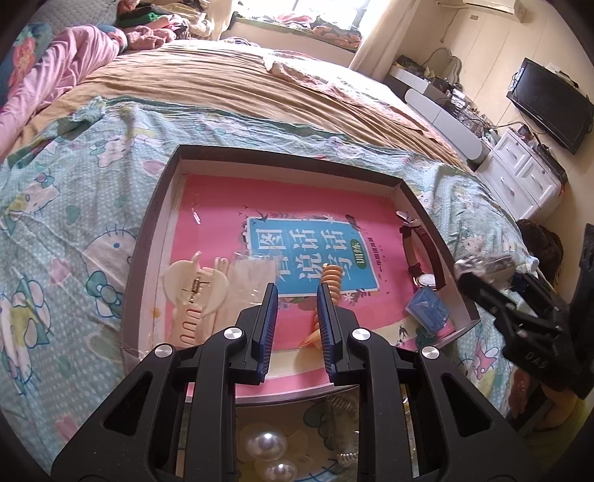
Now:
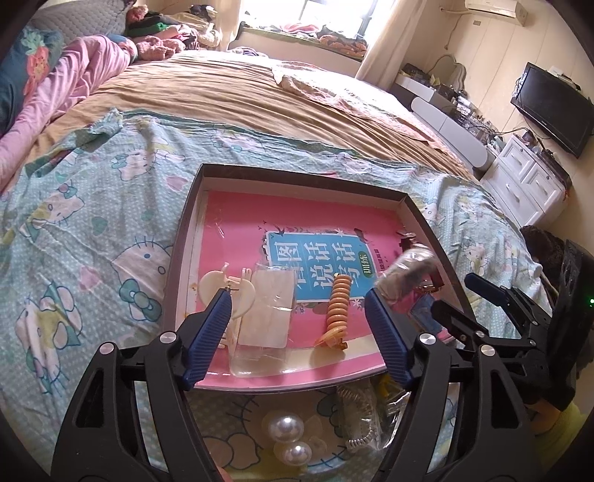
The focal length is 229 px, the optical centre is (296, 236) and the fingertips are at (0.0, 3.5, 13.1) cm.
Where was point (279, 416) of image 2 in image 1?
[258, 431]
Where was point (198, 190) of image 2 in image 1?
[174, 174]
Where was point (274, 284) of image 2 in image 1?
[252, 276]
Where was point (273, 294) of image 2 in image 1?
[251, 288]
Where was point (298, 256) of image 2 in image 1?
[282, 244]
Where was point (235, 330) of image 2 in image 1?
[207, 329]
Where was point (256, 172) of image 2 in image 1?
[239, 154]
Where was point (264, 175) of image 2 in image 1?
[247, 158]
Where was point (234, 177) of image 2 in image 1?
[214, 159]
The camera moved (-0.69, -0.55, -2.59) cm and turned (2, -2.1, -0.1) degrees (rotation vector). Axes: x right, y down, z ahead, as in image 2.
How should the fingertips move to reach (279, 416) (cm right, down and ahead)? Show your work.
Match in image 1: (258, 431)
Lens distortion: too large to triangulate
Depth by eye ≈ 11.0 cm
Right of the camera ≈ -1.1 cm
Down from the camera ≈ 11.3 cm
Offset = (right, down, depth) - fingertips = (-1.1, 11.3, 11.0) - (0.0, 3.5, 13.1) = (-1.1, 7.8, -2.1) cm
Between the fingers? no
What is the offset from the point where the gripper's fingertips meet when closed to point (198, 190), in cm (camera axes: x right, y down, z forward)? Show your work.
Match in image 1: (174, 174)
Lens distortion: too large to triangulate
Depth by eye ≈ 23.0 cm
Right of the camera ≈ -10.7 cm
Down from the camera ≈ -5.0 cm
Offset = (right, down, depth) - fingertips = (-10.7, -5.0, 23.0) - (0.0, 3.5, 13.1) = (-10.7, -8.5, 9.9) cm
Between the fingers? no
